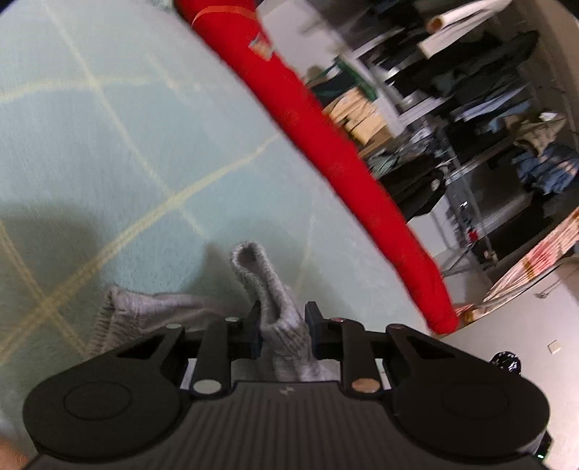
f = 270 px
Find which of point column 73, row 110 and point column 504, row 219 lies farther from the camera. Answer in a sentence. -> Checking point column 73, row 110 against point column 504, row 219, the farther from the camera turns out to be point column 504, row 219.
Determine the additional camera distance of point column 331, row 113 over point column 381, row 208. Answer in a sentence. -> Compared with point column 381, row 208, point column 331, row 113 is farther from the lens by 0.89 m.
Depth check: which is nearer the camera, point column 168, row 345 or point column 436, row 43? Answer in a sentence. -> When point column 168, row 345 and point column 436, row 43 are compared by distance to the camera, the closer is point column 168, row 345.
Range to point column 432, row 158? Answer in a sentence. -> Seen from the camera, point column 432, row 158 lies at a depth of 1.65 m.
